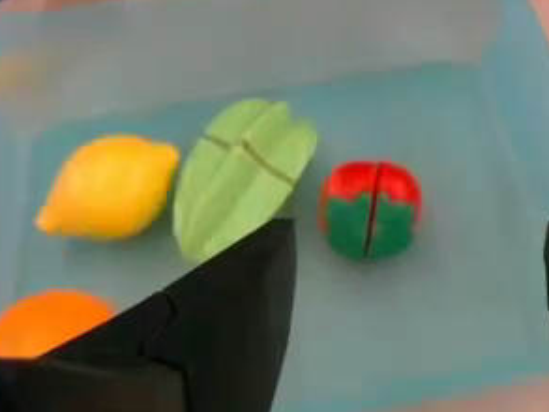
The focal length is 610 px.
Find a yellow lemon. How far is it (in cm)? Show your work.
Position in the image: (105, 201)
Endpoints: (58, 172), (161, 207)
Apparent size = sqrt((161 - 58)^2 + (207 - 172)^2) = 109 px
Physical size: about 4.5 cm
Depth = focal length * physical size / apparent size = 610 * 4.5 / 109 = 25.2 cm
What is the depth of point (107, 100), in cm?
30.9
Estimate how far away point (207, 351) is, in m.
0.065
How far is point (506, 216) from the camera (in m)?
0.280
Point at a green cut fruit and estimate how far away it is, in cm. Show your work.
Position in the image: (255, 147)
Endpoints: (182, 253), (288, 105)
Apparent size = sqrt((288 - 182)^2 + (253 - 105)^2) = 182 px
Physical size: about 7.8 cm
Depth = focal length * physical size / apparent size = 610 * 7.8 / 182 = 26.1 cm
